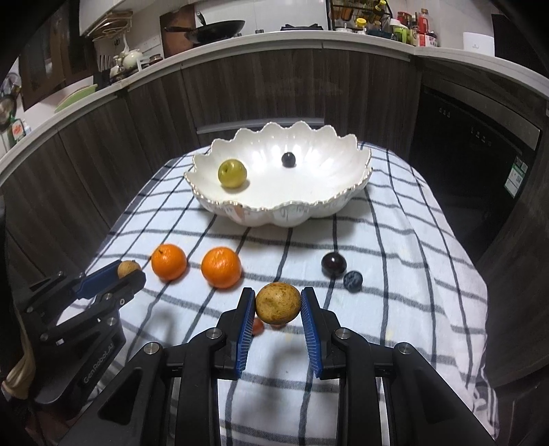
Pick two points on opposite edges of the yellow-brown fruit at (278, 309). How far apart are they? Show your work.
Actual span: about 2.6 cm
Endpoints: (278, 281), (278, 327)
Span in the image = 327 - 281 = 46 px
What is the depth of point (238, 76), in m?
0.67
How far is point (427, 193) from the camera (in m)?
0.30
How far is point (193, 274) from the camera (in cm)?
24.3
